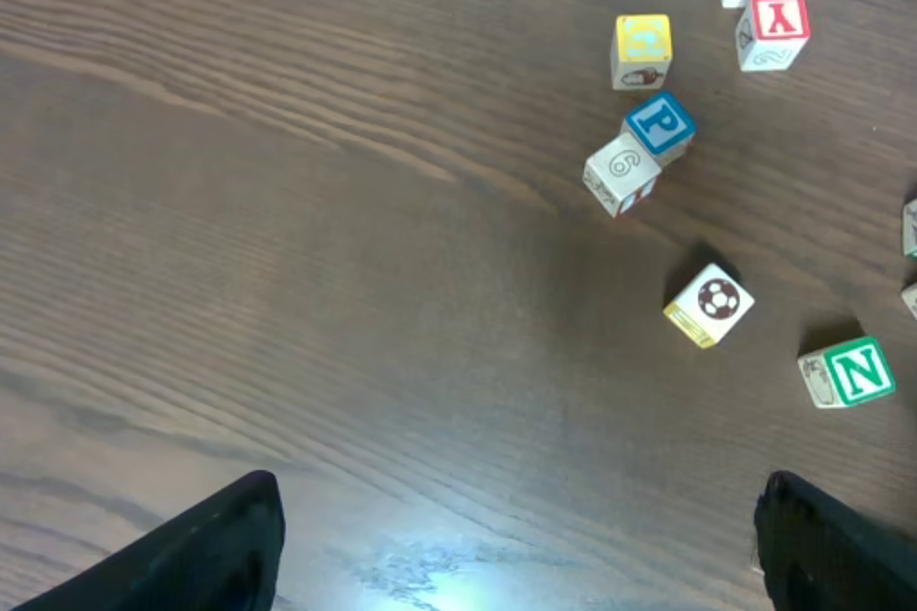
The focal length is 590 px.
Question: A cursor meant for the green-lettered cube at 845,371 was placed on the blue-lettered cube at 661,125 by mistake. Which direction, as seen in this photo, corrects it: left or right?
Answer: right

Question: In a swap of the green-lettered cube at 845,371 and the yellow-topped cube at 641,51, is the yellow-topped cube at 641,51's trip across the image toward the left or right?
Answer: right

Question: Which way should the yellow-topped cube at 641,51 slide to get closer to the centre of the photo, right or left?
Answer: left

Question: Which way should the blue-lettered cube at 661,125 slide to get closer to the centre of the photo, left or right?
Answer: left

Question: If a waterline drawn on the image rose steadily from its bottom edge, which of the blue-lettered cube at 661,125 or the green-lettered cube at 845,371 would it reach last?
Answer: the blue-lettered cube

